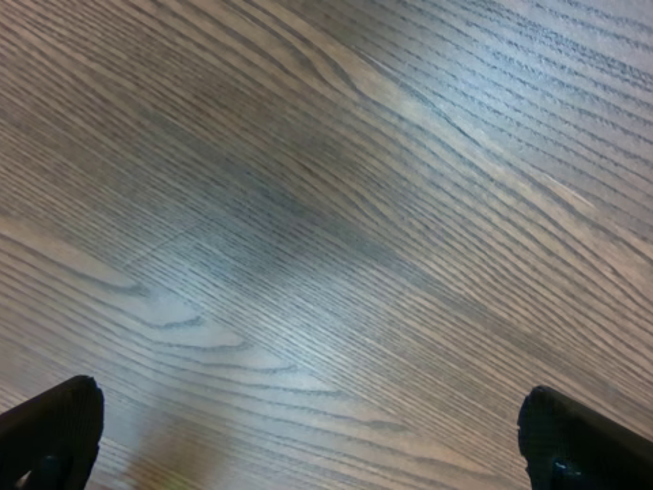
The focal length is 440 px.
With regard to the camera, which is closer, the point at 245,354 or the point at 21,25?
the point at 21,25

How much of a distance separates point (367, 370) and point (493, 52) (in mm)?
178

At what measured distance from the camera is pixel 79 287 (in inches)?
9.82

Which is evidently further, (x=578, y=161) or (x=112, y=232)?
(x=112, y=232)

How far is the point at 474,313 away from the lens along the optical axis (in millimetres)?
244

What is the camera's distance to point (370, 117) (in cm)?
20.8

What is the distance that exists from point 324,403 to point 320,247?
0.103 metres

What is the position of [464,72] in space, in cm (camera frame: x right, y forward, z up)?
(6.2, 20.0, 7.7)

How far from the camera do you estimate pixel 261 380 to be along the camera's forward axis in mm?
267

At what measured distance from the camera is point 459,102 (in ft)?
0.670

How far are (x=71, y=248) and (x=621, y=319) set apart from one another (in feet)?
0.994

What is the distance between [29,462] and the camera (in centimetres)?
7.1

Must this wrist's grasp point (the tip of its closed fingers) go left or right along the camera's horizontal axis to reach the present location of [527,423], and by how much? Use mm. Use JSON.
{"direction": "right", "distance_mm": 46}

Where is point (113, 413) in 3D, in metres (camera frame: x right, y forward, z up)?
(-0.139, 0.283, -0.110)

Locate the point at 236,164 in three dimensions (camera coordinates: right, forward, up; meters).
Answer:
(-0.045, 0.219, 0.040)

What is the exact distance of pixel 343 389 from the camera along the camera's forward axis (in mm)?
267

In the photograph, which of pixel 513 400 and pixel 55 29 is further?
pixel 513 400

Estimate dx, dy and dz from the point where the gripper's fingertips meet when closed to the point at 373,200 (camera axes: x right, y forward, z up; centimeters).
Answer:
(2.7, 12.8, 5.6)

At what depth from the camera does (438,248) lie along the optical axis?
23.1cm

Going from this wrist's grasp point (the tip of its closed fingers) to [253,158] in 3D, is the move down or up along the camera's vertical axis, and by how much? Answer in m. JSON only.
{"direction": "up", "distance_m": 0.077}

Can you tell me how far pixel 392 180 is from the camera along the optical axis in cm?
21.9

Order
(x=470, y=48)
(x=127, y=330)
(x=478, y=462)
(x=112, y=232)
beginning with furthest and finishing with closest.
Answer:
(x=478, y=462) → (x=127, y=330) → (x=112, y=232) → (x=470, y=48)

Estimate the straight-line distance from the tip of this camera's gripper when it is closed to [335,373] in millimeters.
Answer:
173

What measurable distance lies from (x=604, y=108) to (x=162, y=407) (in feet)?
0.967

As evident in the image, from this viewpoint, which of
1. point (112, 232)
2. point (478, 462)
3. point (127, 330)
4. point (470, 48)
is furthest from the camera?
point (478, 462)

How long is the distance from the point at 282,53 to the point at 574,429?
182 millimetres

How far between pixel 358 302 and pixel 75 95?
17.8 cm
